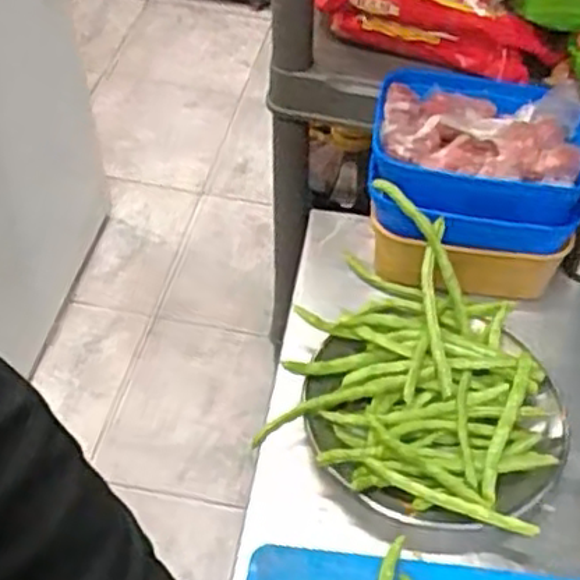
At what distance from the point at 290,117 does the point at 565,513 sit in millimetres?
499

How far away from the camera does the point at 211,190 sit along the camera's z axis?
2.167m

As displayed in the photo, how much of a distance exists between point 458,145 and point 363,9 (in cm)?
18.6

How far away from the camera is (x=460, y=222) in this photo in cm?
73.8

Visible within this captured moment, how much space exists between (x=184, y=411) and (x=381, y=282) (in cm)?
100.1

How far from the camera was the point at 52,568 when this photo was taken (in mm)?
394

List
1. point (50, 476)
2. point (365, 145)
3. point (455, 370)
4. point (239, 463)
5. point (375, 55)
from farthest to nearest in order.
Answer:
point (239, 463) → point (365, 145) → point (375, 55) → point (455, 370) → point (50, 476)

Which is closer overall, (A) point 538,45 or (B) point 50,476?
(B) point 50,476

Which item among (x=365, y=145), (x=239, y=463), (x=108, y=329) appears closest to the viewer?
(x=365, y=145)

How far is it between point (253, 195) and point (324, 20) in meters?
1.264

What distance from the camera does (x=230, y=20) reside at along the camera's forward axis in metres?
2.621

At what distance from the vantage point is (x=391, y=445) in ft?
2.194

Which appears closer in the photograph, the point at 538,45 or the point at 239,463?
the point at 538,45

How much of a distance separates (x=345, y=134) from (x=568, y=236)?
1.158ft

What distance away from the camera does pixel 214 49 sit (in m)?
2.520

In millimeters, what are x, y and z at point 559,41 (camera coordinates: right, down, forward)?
(261, -241, 787)

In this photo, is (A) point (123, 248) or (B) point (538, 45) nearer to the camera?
(B) point (538, 45)

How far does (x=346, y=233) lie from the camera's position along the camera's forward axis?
0.882 metres

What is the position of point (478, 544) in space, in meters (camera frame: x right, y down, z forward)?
(0.151, 0.202, 0.654)

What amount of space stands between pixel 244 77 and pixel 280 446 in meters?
1.951

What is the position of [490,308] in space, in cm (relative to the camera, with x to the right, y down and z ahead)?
(18.6, 1.7, 76.2)

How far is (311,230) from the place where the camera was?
90.8 centimetres

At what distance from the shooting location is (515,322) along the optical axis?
2.579ft
